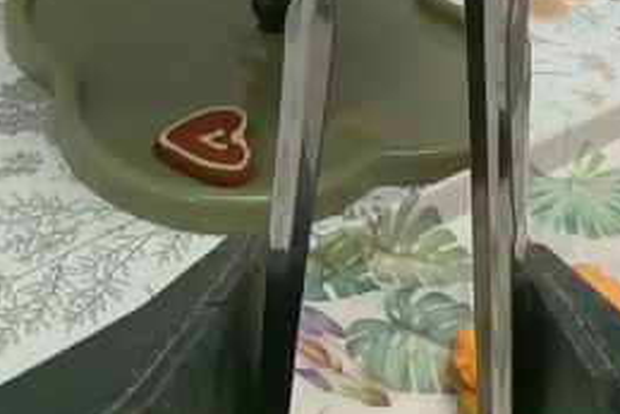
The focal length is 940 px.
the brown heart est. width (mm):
42
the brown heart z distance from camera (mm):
433
